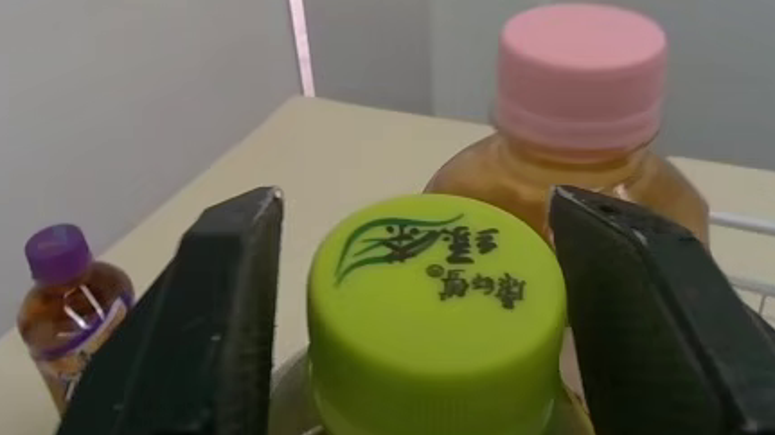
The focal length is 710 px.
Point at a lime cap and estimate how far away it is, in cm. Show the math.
Position in the image: (436, 297)
Edges: (310, 338), (561, 338)
Apparent span = 561 - 310 = 251 px
Physical span ≈ 2.7 cm
Distance from the camera = focal length · physical span / apparent span = 710 · 2.7 / 251 = 7.6 cm
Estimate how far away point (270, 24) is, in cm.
85.9
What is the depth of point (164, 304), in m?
0.07
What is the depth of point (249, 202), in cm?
8.8
